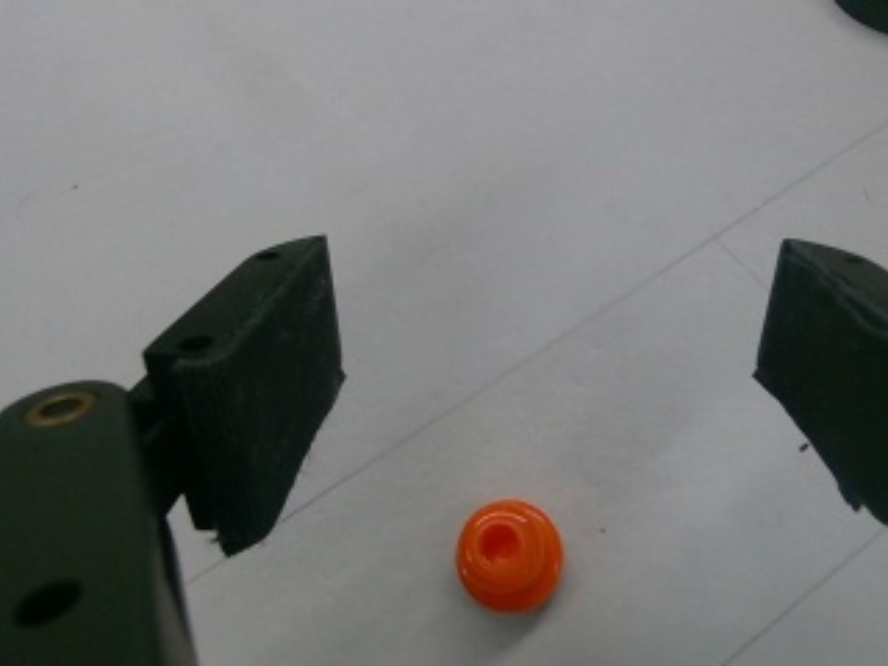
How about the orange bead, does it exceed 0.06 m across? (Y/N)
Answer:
N.
